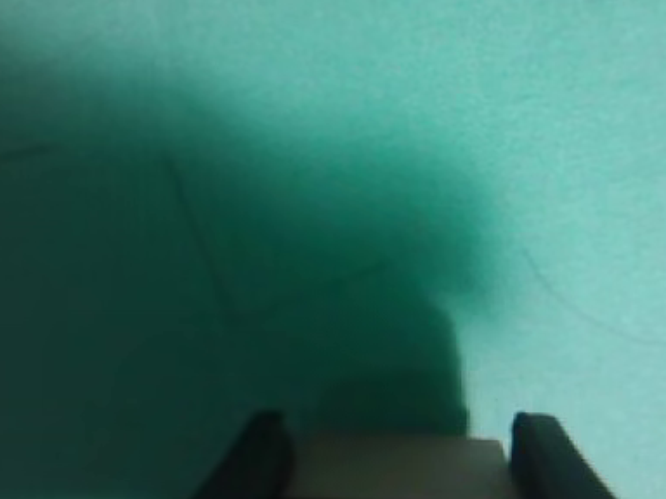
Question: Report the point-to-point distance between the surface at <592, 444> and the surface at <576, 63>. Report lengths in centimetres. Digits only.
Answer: 6.3

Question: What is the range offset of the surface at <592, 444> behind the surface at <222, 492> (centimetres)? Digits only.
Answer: 4.6

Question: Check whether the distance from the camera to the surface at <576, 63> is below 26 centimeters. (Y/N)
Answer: Y

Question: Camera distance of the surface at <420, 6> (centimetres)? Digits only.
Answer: 12.9

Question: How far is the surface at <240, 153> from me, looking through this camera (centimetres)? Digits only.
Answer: 12.9

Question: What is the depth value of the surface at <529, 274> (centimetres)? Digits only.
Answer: 13.6

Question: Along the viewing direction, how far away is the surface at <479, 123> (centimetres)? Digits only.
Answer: 13.2

